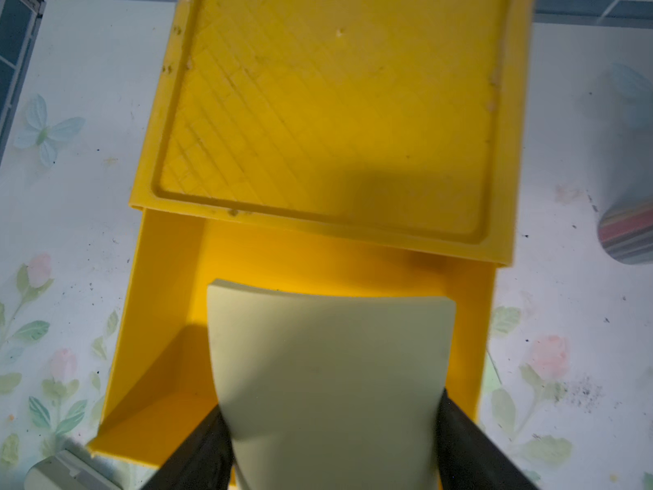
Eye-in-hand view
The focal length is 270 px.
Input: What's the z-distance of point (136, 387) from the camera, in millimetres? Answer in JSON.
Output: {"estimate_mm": 167}
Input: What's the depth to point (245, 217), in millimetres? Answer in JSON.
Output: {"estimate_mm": 132}
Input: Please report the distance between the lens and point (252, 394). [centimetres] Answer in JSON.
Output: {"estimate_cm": 7.7}
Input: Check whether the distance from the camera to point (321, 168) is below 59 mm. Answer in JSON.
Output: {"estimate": false}
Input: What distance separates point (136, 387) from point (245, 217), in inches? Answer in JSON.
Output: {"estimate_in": 5.0}
